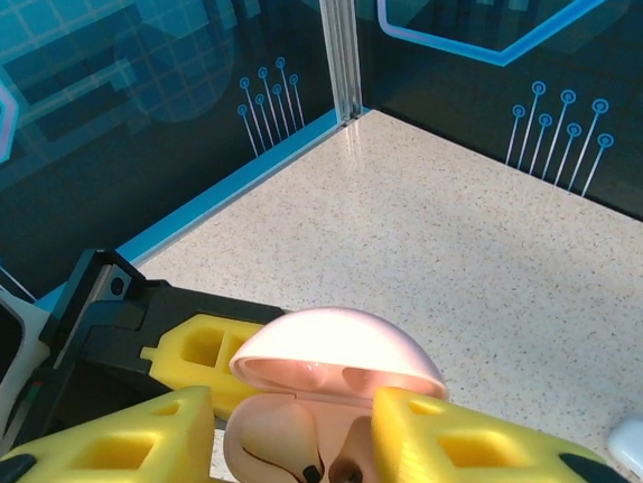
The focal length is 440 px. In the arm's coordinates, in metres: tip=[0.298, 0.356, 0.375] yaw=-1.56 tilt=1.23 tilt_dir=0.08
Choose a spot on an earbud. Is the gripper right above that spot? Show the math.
Earbud: pixel (280, 436)
Where the gripper would land: (296, 417)
Gap right in the image ≈ -0.003 m
Gap up in the image ≈ -0.004 m
Image right, in the arm's axes = (cos(yaw), sin(yaw)) = (cos(-1.56), sin(-1.56)) = (0.011, -1.000)
Image up, in the arm's axes = (-sin(yaw), cos(yaw)) = (1.000, 0.011)
Move = gap right · image right + gap up · image up = -0.003 · (0.011, -1.000) + (-0.004) · (1.000, 0.011) = (-0.004, 0.003) m
Target = tip + move = (0.298, 0.356) + (-0.004, 0.003) = (0.294, 0.359) m
Length of the move = √((-0.004)² + 0.003²) = 0.005 m
Lined up (within 0.02 m)? 0.005 < 0.02, so yes
